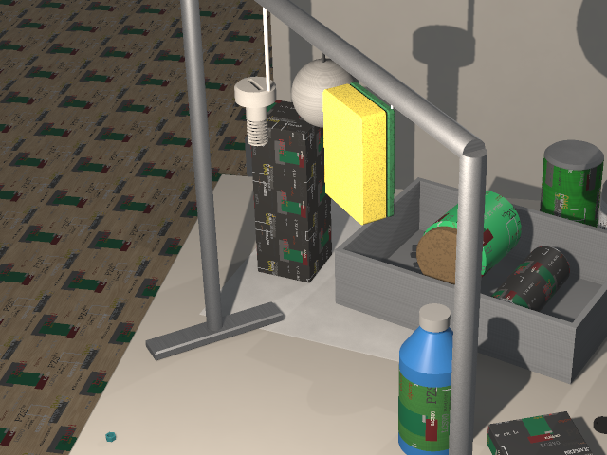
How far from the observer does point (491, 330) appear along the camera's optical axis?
1.465 m

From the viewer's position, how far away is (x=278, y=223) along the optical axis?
159.2 cm

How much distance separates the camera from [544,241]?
161.1 cm

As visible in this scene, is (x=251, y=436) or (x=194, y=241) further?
(x=194, y=241)

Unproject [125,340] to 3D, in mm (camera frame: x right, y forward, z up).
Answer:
(-410, 3058, -261)

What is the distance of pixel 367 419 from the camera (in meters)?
1.400

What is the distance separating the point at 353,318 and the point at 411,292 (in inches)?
3.41

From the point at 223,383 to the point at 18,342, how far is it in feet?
5.595

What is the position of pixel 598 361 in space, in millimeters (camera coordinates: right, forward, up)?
(328, 1473, -149)

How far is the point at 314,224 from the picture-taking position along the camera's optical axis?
1.594 metres

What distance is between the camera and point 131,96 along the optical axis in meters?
4.162

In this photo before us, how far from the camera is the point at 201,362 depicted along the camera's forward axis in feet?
4.897

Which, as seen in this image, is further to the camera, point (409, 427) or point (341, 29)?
point (341, 29)

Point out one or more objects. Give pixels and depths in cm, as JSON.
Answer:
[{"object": "can", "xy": [572, 181], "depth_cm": 163.9}, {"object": "bolt", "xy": [255, 105], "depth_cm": 119.4}]

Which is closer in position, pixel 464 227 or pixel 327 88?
pixel 464 227

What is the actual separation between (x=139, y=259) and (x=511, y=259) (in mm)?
1834

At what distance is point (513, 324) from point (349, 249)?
8.81 inches

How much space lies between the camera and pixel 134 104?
4109mm
